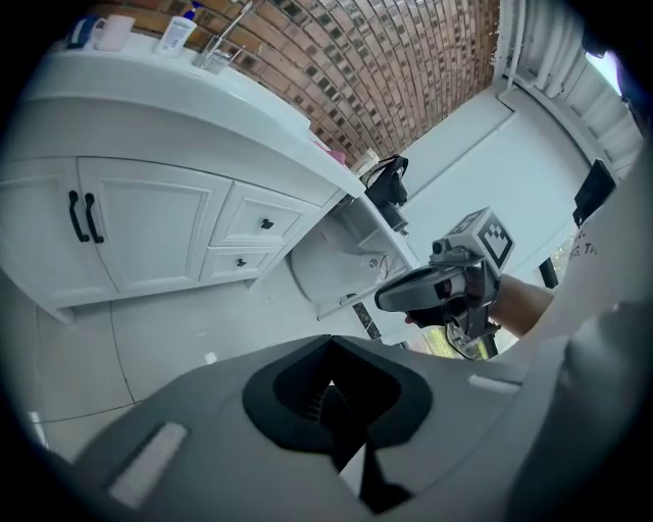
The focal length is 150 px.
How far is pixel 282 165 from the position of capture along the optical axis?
1.072 ft

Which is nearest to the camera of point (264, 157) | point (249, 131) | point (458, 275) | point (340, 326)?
point (458, 275)

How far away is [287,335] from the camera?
841mm

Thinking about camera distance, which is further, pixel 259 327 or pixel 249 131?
pixel 259 327

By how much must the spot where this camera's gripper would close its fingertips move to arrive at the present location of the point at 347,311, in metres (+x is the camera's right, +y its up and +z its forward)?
(0.159, -0.441, 1.271)

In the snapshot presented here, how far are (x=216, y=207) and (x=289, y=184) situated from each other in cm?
19.5

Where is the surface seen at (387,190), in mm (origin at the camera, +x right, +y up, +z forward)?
(403, 478, 987)

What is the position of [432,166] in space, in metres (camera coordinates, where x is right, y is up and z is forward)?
(0.969, 0.870, 1.170)

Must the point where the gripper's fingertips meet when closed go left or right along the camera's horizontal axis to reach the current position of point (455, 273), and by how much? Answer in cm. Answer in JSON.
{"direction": "right", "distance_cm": 12.9}

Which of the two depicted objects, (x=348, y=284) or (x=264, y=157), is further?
(x=348, y=284)

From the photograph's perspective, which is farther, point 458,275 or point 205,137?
point 205,137

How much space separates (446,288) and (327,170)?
15.73 inches

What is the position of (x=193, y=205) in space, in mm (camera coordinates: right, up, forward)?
(-297, 116, 262)

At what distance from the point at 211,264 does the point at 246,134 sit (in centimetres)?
42.8

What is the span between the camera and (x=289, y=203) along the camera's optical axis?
44.8 centimetres

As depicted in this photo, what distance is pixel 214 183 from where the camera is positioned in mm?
258

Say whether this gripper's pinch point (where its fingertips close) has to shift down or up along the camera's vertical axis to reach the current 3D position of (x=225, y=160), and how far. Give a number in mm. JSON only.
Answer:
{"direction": "up", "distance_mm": 245}

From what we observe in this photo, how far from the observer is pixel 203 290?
62.5 cm

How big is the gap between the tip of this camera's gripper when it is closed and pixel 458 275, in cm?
14.1

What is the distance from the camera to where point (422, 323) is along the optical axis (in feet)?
0.630

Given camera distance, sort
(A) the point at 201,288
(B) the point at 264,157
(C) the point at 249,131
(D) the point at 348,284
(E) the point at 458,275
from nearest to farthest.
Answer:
(E) the point at 458,275 → (C) the point at 249,131 → (B) the point at 264,157 → (A) the point at 201,288 → (D) the point at 348,284

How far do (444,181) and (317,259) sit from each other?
131.6 centimetres

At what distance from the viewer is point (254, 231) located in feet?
1.515

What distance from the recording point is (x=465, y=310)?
150mm

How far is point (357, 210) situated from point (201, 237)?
1262 mm

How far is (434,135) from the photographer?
113.3cm

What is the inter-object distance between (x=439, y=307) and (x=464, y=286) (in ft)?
0.155
